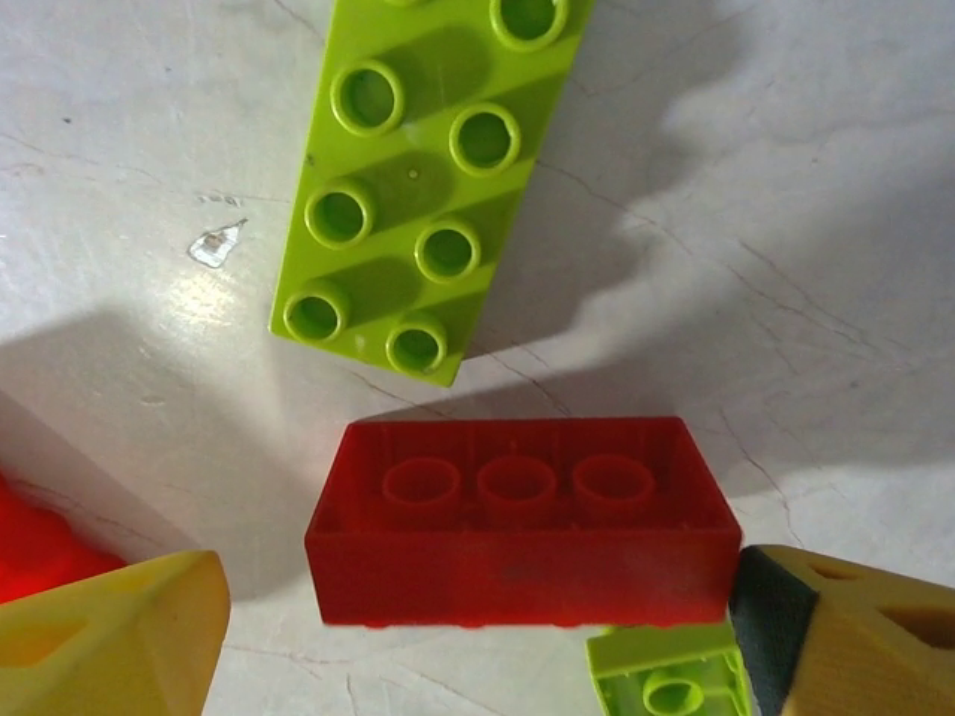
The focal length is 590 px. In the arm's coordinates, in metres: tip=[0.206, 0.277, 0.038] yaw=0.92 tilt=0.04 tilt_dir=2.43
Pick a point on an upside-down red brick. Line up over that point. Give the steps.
Upside-down red brick: at (524, 513)
Going straight down, the gripper lands at: (479, 580)
Offset right in the image ~ 0.007 m
Offset up in the image ~ 0.012 m
Image right, in the arm's axes = (cos(yaw), sin(yaw)) = (cos(0.92), sin(0.92)) = (0.606, 0.796)
Image up, in the arm's axes = (-sin(yaw), cos(yaw)) = (-0.796, 0.606)
Move = offset right * image right + offset up * image up = 0.007 * (0.606, 0.796) + 0.012 * (-0.796, 0.606) = (-0.005, 0.013) m
New position = tip + move = (0.206, 0.277) + (-0.005, 0.013) = (0.201, 0.290) m
Distance to move = sqrt((-0.005)**2 + 0.013**2) = 0.014 m
Already lined up (within 0.02 m)? 0.014 < 0.02, so yes
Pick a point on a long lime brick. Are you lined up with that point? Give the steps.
Long lime brick: at (424, 181)
Going straight down, the gripper lands at: (479, 580)
Offset right in the image ~ -0.007 m
Offset up in the image ~ 0.060 m
Image right, in the arm's axes = (cos(yaw), sin(yaw)) = (cos(0.92), sin(0.92)) = (0.606, 0.796)
Image up, in the arm's axes = (-sin(yaw), cos(yaw)) = (-0.796, 0.606)
Move = offset right * image right + offset up * image up = -0.007 * (0.606, 0.796) + 0.060 * (-0.796, 0.606) = (-0.052, 0.031) m
New position = tip + move = (0.206, 0.277) + (-0.052, 0.031) = (0.154, 0.308) m
Distance to move = sqrt((-0.052)**2 + 0.031**2) = 0.061 m
Lined up (within 0.02 m)? 0.061 >= 0.02, so no
